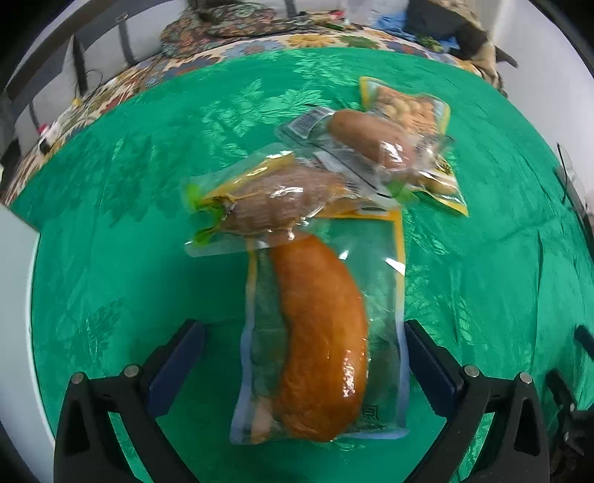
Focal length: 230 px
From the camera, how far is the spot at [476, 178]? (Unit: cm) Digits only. 15.2
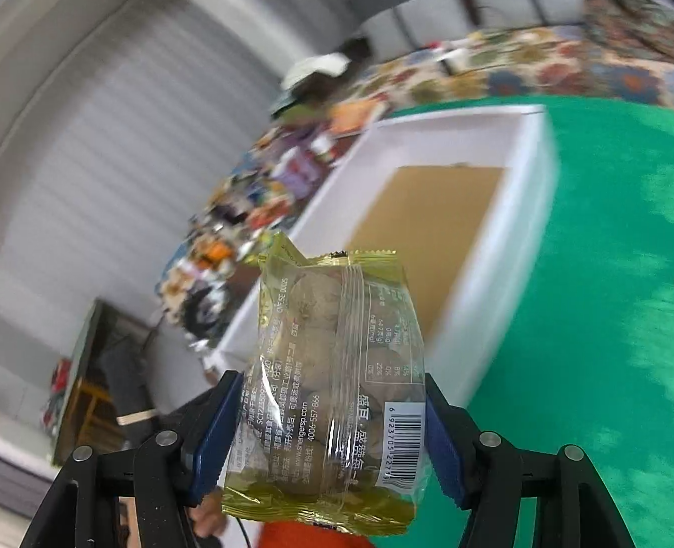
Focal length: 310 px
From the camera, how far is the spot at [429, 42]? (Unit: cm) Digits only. 102.5
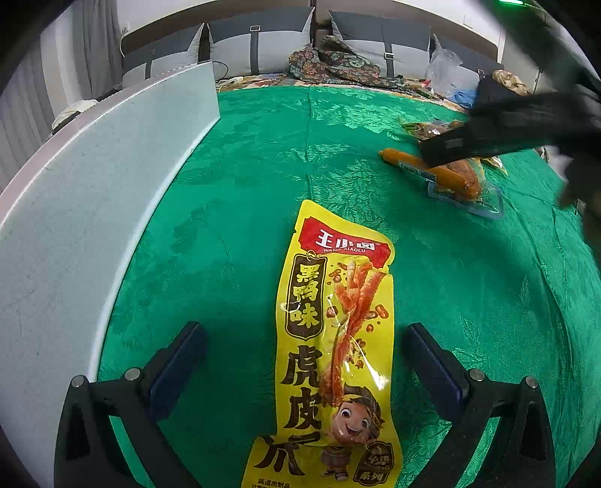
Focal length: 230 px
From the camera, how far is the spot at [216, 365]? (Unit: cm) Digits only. 10.2
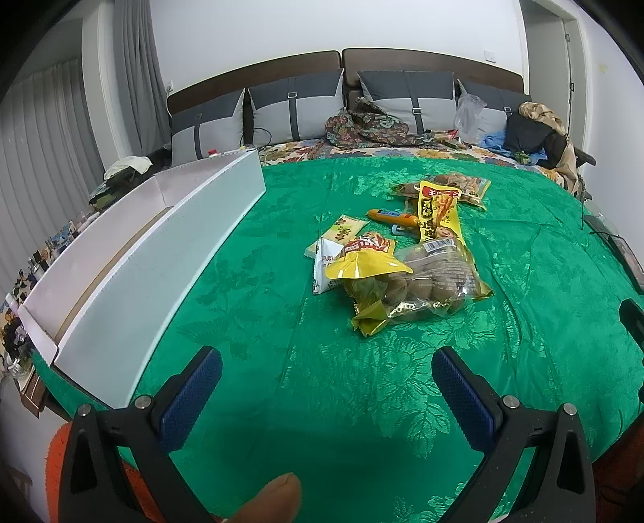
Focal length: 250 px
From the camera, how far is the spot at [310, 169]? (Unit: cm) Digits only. 58.5
